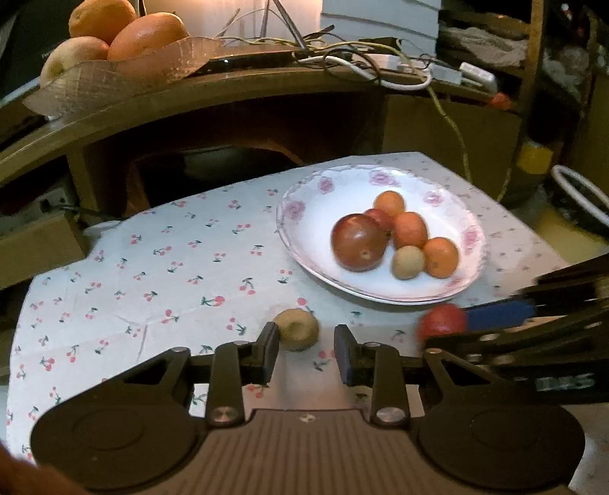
**Question:** How far is the surface at (x=392, y=217) from the dark wooden shelf at (x=228, y=98) in metres?
**Answer:** approx. 0.201 metres

